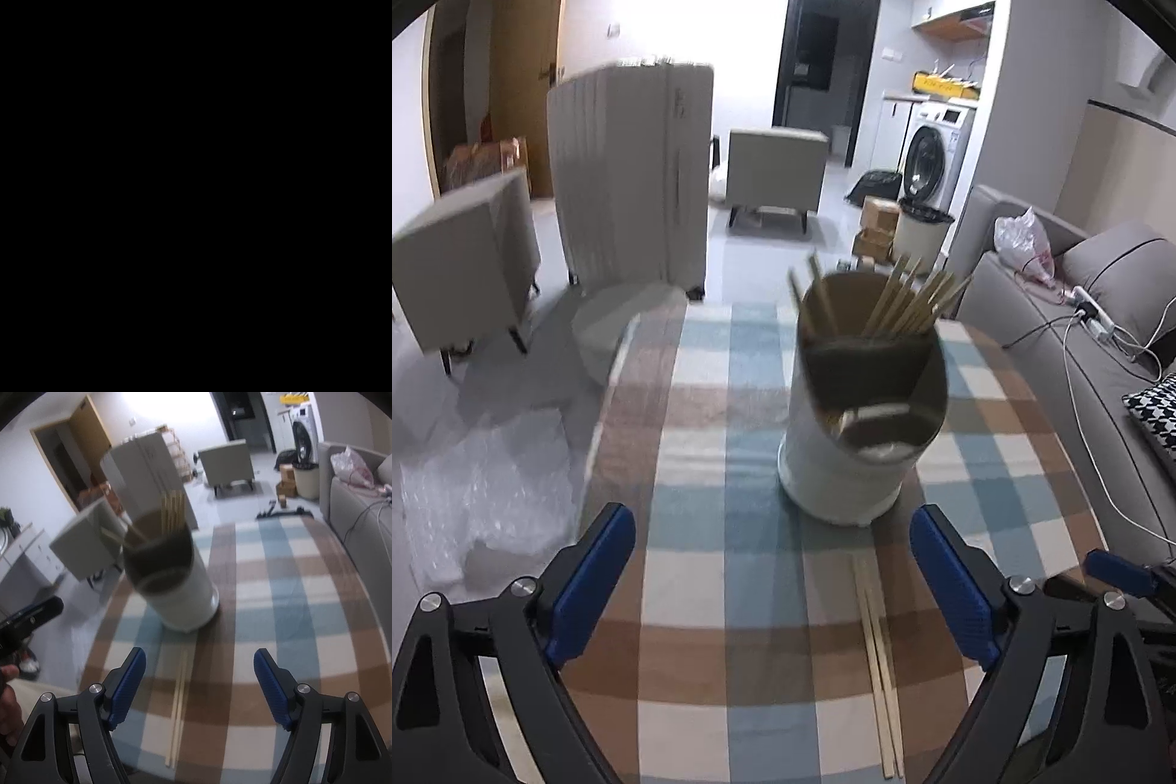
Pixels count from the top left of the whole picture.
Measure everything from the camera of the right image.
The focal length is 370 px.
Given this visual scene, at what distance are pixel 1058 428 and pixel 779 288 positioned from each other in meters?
0.964

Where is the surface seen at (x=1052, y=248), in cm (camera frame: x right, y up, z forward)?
(87.3, 47.3, 90.7)

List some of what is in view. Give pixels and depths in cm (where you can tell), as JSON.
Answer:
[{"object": "grey sofa", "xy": [1134, 337]}, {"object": "checked tablecloth", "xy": [711, 573], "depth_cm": 25.8}, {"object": "white cylindrical utensil holder", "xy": [853, 445], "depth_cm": 24.0}]

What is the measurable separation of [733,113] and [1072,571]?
2847 mm

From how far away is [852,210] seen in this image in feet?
6.781

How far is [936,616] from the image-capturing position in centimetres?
24.8

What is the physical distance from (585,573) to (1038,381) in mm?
896

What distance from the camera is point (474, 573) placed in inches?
17.80

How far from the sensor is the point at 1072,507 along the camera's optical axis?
13.33 inches

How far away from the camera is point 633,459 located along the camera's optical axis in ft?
1.050

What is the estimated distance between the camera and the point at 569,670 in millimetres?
179

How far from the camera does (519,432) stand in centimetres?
68.0

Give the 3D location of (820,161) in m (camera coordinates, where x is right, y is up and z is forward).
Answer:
(0.167, 0.997, 1.381)

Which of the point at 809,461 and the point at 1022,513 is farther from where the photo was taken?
the point at 1022,513

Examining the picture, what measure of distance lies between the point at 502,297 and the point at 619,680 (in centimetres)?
91.5

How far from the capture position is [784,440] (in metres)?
0.330

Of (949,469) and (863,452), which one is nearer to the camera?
(863,452)

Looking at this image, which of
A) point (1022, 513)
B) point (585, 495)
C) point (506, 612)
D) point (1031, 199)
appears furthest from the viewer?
point (1031, 199)
